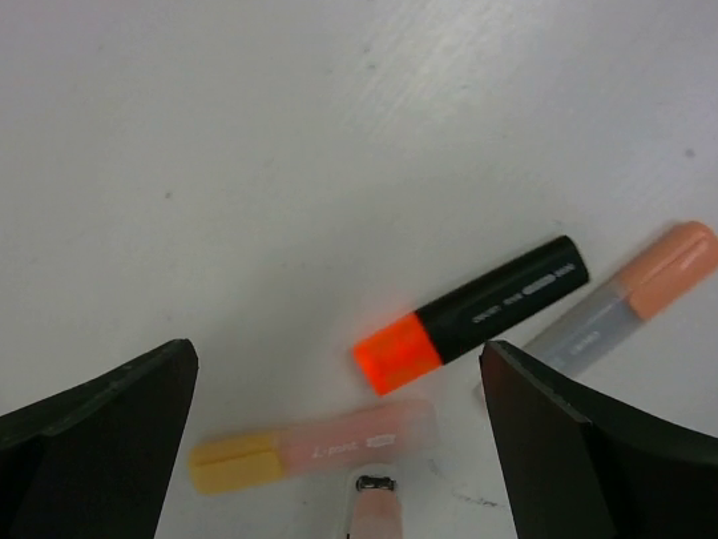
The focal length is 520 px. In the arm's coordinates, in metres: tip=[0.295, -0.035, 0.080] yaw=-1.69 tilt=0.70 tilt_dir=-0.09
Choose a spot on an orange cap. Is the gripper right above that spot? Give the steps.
Orange cap: at (689, 254)
Spot straight below the gripper: (349, 299)
Error right in the image ≈ 0.138 m
Error up in the image ≈ 0.020 m
Image right, in the arm's axes = (cos(yaw), sin(yaw)) = (cos(-1.69), sin(-1.69)) = (-0.119, -0.993)
Image up, in the arm's axes = (-sin(yaw), cos(yaw)) = (0.993, -0.119)
Move = error right × image right + error up × image up = 0.138 × (-0.119, -0.993) + 0.020 × (0.993, -0.119) = (0.003, -0.139) m
Goal = tip + move = (0.295, -0.035) + (0.003, -0.139) = (0.298, -0.174) m
Distance to move = √(0.003² + (-0.139)²) = 0.139 m
Lined up (within 0.02 m)? 0.139 ≥ 0.02, so no
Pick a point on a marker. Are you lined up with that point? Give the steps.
Marker: at (452, 325)
Spot straight below the gripper: (349, 299)
Error right in the image ≈ 0.043 m
Error up in the image ≈ -0.009 m
Image right, in the arm's axes = (cos(yaw), sin(yaw)) = (cos(-1.69), sin(-1.69)) = (-0.119, -0.993)
Image up, in the arm's axes = (-sin(yaw), cos(yaw)) = (0.993, -0.119)
Move = error right × image right + error up × image up = 0.043 × (-0.119, -0.993) + (-0.009) × (0.993, -0.119) = (-0.014, -0.042) m
Goal = tip + move = (0.295, -0.035) + (-0.014, -0.042) = (0.281, -0.077) m
Distance to move = √((-0.014)² + (-0.042)²) = 0.044 m
Lined up (within 0.02 m)? 0.044 ≥ 0.02, so no
